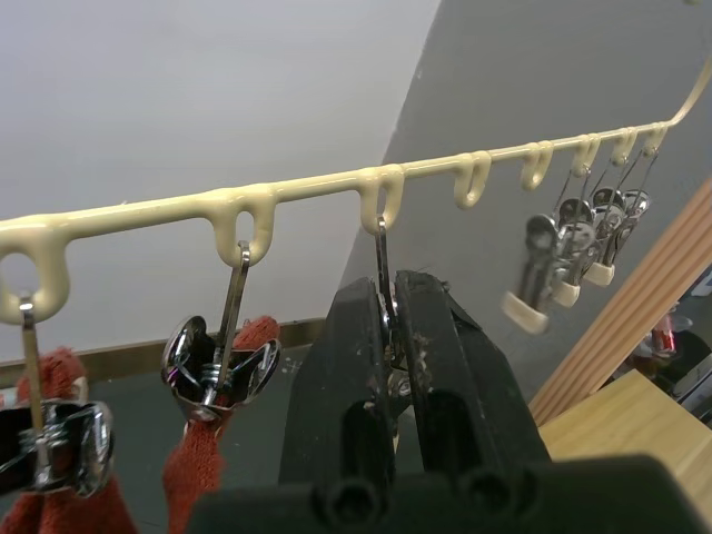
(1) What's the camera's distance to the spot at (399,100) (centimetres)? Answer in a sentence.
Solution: The camera is separated from the spot at (399,100) by 101.1 centimeters.
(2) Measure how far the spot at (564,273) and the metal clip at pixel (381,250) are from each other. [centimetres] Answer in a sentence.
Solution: The segment joining the spot at (564,273) and the metal clip at pixel (381,250) has a length of 9.9 centimeters.
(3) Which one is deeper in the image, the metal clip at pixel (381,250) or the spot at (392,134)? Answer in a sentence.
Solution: In this photo, of the spot at (392,134) and the metal clip at pixel (381,250), the more distant one is the spot at (392,134).
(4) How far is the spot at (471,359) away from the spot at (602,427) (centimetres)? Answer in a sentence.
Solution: The spot at (602,427) lies at a distance from the spot at (471,359) of about 42.5 centimeters.
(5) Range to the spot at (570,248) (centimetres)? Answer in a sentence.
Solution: Looking through the camera, the spot at (570,248) is about 16.9 centimeters away.
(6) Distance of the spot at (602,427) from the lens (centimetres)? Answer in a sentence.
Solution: The estimated depth of the spot at (602,427) from the camera is 41.2 centimeters.
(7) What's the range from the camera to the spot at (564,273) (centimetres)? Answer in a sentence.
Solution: The range from the camera to the spot at (564,273) is 17.4 centimeters.
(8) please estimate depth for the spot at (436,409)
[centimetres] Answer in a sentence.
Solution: Looking through the camera, the spot at (436,409) is about 6.5 centimeters away.
